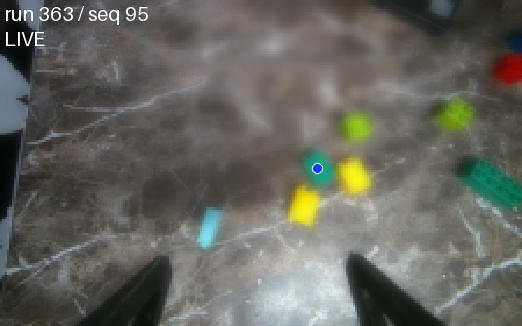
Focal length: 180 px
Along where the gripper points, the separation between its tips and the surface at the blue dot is 157 millimetres.
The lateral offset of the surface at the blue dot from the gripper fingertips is 85 millimetres to the right.
